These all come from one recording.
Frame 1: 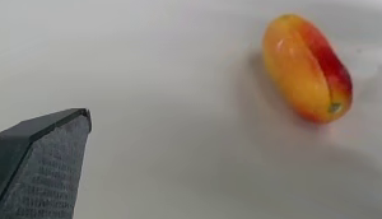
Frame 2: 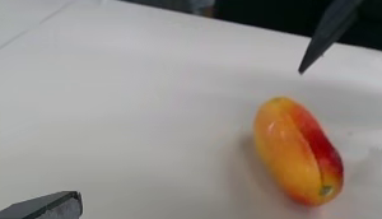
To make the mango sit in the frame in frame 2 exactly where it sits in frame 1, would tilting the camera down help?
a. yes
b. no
a.
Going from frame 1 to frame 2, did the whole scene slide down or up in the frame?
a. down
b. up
a.
